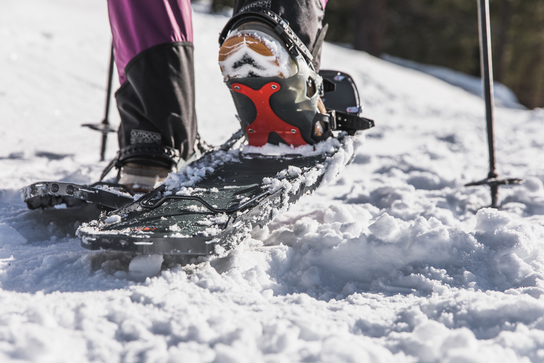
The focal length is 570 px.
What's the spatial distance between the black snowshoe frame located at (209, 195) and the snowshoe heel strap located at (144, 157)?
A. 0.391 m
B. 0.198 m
B.
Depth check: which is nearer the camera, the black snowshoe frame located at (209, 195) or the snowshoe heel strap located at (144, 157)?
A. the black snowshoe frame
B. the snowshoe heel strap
A.
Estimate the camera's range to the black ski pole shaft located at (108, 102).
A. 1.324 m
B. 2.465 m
A.
